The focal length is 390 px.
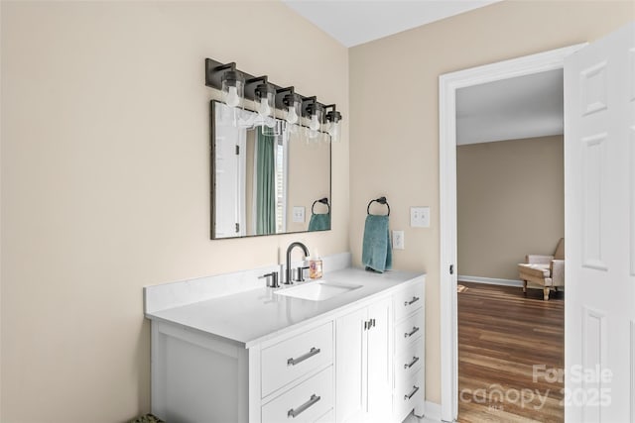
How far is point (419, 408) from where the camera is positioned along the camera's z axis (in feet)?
7.72

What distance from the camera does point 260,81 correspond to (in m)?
1.88

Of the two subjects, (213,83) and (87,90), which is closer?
(87,90)

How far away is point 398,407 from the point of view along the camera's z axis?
6.86 ft

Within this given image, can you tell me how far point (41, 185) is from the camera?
1213 mm

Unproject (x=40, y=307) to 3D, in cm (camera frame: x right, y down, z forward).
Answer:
(-87, 30, 121)

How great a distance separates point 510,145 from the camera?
647 cm

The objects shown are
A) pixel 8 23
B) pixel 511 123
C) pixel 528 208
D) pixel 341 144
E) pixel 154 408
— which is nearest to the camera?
pixel 8 23

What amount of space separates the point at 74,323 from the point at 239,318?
1.77 ft

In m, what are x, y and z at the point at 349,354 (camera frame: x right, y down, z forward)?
(0.14, 0.62, 1.69)

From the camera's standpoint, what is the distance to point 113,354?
1.39 meters

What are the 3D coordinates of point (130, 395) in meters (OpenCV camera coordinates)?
(-0.70, 0.69, 1.45)

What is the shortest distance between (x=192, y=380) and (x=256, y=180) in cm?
96

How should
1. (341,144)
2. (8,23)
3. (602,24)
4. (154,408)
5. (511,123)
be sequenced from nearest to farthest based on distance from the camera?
(8,23)
(154,408)
(602,24)
(341,144)
(511,123)

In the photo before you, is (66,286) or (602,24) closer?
(66,286)

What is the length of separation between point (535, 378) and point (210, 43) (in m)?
3.07

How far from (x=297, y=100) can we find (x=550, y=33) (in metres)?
1.36

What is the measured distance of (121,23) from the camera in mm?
1431

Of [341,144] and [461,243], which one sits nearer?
[341,144]

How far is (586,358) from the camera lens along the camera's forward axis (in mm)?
1801

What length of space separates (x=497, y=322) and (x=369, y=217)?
269 cm

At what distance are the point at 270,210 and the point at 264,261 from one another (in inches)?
10.5

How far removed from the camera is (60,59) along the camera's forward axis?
4.13 feet
